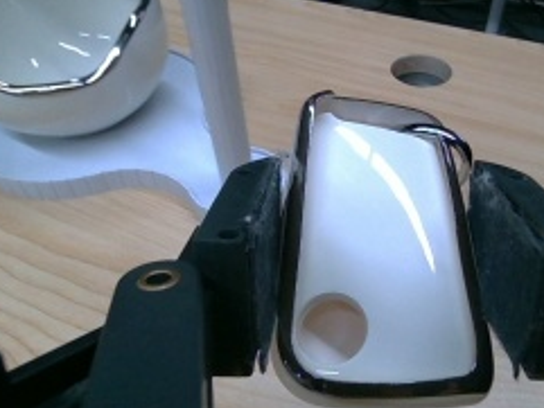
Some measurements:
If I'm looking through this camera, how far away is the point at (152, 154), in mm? approx. 324 mm
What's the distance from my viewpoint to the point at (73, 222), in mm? approx. 309 mm
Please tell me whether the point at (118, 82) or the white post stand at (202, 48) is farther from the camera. the point at (118, 82)
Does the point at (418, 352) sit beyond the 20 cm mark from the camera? no
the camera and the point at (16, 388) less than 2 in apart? no
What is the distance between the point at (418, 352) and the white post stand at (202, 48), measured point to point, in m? approx. 0.163 m
